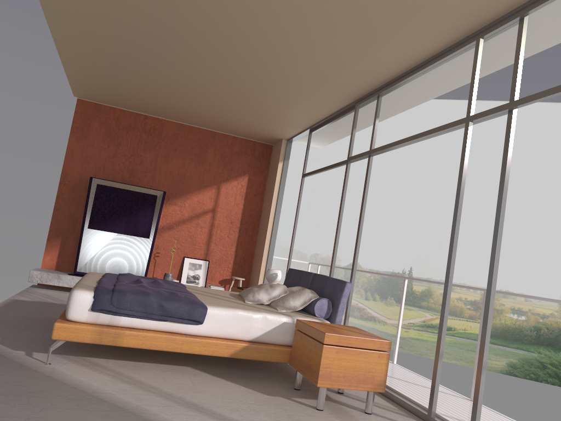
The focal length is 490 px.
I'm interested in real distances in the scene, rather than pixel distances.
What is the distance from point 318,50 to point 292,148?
2237 cm

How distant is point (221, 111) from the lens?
7571mm

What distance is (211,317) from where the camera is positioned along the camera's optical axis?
4.02 metres

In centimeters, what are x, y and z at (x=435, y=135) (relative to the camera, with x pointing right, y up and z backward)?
(140, 68, -439)

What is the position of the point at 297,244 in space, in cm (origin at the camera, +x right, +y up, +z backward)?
(93, -184, -2617)

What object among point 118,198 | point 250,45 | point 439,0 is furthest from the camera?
point 118,198

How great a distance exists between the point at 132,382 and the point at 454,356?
21838 mm

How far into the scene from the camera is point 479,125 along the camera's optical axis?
77.9 ft

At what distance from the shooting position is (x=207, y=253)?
8.70m

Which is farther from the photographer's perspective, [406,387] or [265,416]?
[406,387]

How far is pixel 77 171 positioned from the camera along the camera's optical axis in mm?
8103

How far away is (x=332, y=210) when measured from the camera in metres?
25.8

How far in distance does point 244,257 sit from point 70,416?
20.5ft

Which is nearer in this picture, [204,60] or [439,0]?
[439,0]

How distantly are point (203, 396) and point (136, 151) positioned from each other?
5.83 metres

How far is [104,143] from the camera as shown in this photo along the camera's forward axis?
8.25m

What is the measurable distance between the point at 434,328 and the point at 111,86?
2003 centimetres

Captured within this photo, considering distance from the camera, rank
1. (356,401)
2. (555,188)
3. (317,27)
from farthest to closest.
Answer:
1. (555,188)
2. (317,27)
3. (356,401)

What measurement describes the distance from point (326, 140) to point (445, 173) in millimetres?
17385

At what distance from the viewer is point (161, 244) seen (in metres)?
8.46

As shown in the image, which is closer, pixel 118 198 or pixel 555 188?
pixel 118 198

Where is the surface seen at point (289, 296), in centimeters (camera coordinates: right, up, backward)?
(9, -84, -475)

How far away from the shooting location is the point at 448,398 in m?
4.32
